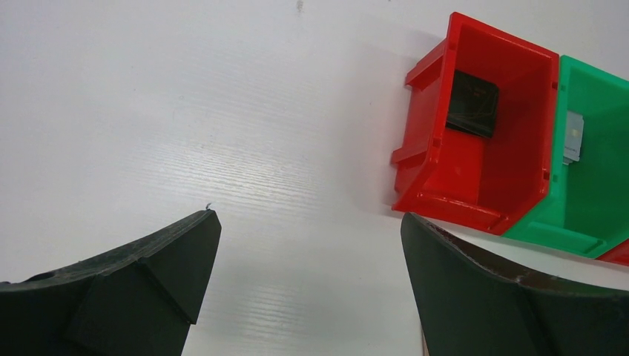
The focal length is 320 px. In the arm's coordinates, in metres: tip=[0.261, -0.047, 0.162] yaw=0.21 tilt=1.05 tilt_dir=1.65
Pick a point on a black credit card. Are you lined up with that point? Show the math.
Black credit card: pixel (471, 104)
Spot straight below the gripper: (277, 222)
Error right in the picture: about 0.202 m
Error up in the picture: about 0.129 m
Picture right, in the arm's axes = (cos(yaw), sin(yaw)) = (cos(0.21), sin(0.21)) = (0.978, 0.208)
Picture up, in the arm's axes = (-sin(yaw), cos(yaw)) = (-0.208, 0.978)
Move = error right * picture right + error up * picture up = 0.202 * (0.978, 0.208) + 0.129 * (-0.208, 0.978) = (0.171, 0.168) m
Target = tip + move = (0.261, -0.047) + (0.171, 0.168) = (0.432, 0.121) m
Length of the move = sqrt(0.171^2 + 0.168^2) = 0.240 m
Lined up (within 0.02 m)? 0.240 >= 0.02, so no
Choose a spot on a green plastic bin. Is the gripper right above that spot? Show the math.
Green plastic bin: pixel (593, 208)
Spot straight below the gripper: (277, 222)
Error right in the picture: about 0.341 m
Error up in the picture: about 0.018 m
Picture right, in the arm's axes = (cos(yaw), sin(yaw)) = (cos(0.21), sin(0.21)) = (0.978, 0.208)
Picture up, in the arm's axes = (-sin(yaw), cos(yaw)) = (-0.208, 0.978)
Move = error right * picture right + error up * picture up = 0.341 * (0.978, 0.208) + 0.018 * (-0.208, 0.978) = (0.330, 0.089) m
Target = tip + move = (0.261, -0.047) + (0.330, 0.089) = (0.591, 0.042) m
Length of the move = sqrt(0.330^2 + 0.089^2) = 0.342 m
Lined up (within 0.02 m)? 0.342 >= 0.02, so no
